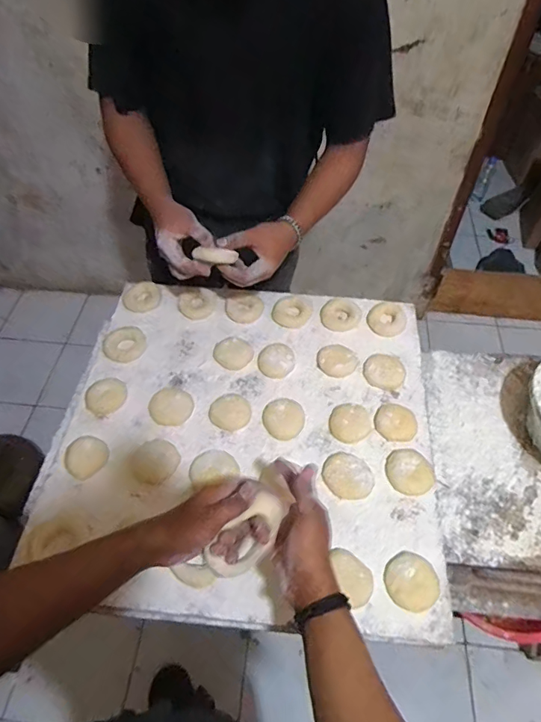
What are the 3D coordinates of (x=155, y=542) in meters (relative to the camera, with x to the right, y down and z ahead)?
(-0.115, 0.182, 0.461)

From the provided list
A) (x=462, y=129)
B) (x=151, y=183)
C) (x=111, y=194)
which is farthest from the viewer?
(x=111, y=194)

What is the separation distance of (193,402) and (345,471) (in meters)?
0.262

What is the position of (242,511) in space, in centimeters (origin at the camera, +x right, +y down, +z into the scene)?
(-2.9, 15.8, 48.0)

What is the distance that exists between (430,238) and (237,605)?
1.417 metres

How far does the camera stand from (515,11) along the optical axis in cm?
110.0

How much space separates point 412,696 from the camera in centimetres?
114.3

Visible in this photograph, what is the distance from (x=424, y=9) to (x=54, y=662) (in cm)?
183.2

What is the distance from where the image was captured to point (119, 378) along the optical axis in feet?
2.557

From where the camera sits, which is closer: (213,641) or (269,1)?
(269,1)

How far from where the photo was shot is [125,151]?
2.692ft

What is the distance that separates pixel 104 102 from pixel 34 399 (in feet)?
4.052

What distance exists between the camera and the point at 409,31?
114.7 centimetres

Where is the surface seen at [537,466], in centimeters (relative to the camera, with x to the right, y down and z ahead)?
(43.3, 17.0, 74.3)

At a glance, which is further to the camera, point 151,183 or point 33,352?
point 33,352

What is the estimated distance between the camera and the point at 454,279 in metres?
1.830

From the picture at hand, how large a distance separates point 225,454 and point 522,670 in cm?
112.0

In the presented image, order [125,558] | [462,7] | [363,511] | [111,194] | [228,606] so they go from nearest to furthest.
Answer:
[125,558] < [228,606] < [363,511] < [462,7] < [111,194]

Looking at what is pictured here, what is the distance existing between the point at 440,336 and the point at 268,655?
4.471ft

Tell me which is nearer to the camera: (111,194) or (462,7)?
(462,7)

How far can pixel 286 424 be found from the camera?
0.711 metres

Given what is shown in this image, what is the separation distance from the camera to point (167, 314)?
86.1 cm

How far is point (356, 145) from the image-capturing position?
2.688 ft
